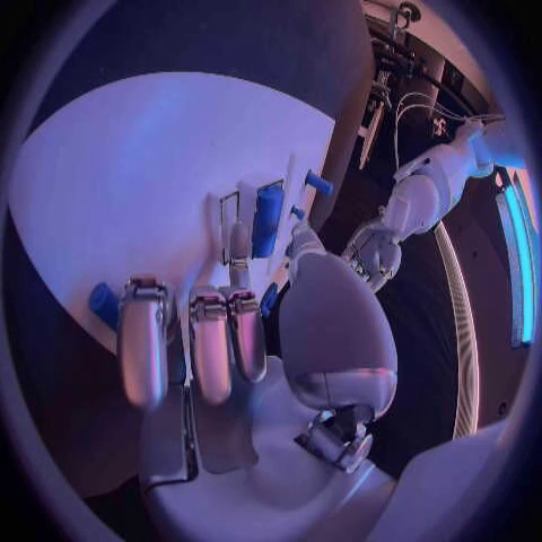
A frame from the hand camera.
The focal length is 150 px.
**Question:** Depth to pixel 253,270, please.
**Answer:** Pixel 253,270 sits about 23.3 centimeters away.

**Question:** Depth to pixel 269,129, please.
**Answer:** Pixel 269,129 sits about 11.8 centimeters away.

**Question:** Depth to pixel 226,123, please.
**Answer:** Pixel 226,123 sits about 8.4 centimeters away.

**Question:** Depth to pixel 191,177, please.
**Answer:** Pixel 191,177 sits about 8.6 centimeters away.

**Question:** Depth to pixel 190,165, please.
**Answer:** Pixel 190,165 sits about 8.0 centimeters away.

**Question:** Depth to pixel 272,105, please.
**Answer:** Pixel 272,105 sits about 10.5 centimeters away.

